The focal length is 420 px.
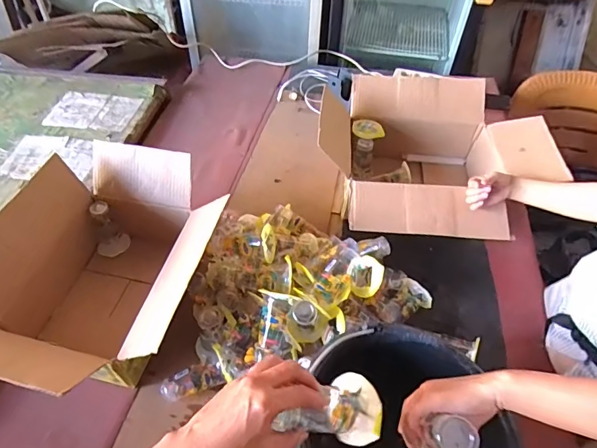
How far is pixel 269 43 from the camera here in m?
1.56

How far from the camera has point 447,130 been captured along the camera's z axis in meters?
1.06

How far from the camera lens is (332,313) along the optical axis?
0.74m

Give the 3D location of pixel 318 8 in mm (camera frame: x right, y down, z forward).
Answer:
(67, -730, 1422)

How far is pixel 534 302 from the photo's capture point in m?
0.93

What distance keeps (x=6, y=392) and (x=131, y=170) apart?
1.546 feet

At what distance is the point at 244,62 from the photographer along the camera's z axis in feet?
4.95

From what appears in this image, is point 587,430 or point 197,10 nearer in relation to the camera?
point 587,430

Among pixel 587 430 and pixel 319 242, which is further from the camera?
pixel 319 242

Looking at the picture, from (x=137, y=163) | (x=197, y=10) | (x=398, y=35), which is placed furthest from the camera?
(x=398, y=35)

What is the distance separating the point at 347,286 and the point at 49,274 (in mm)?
570

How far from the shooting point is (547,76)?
1424mm

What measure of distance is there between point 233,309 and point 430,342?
351 mm

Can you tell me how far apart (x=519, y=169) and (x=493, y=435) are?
598mm

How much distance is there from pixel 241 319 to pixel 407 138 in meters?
0.64

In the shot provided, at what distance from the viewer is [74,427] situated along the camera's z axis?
71.7 cm

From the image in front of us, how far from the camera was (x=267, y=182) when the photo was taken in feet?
3.61

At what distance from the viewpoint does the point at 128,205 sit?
34.70 inches

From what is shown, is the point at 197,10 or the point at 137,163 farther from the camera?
the point at 197,10

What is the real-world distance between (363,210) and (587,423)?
528 millimetres

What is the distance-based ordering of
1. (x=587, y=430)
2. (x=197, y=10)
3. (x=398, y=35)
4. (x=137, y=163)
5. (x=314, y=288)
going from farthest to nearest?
(x=398, y=35), (x=197, y=10), (x=137, y=163), (x=314, y=288), (x=587, y=430)

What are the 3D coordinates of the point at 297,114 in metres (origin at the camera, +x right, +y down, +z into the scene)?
(-0.006, -0.339, 1.293)

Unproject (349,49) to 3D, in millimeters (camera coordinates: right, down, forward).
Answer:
(192, -663, 1609)
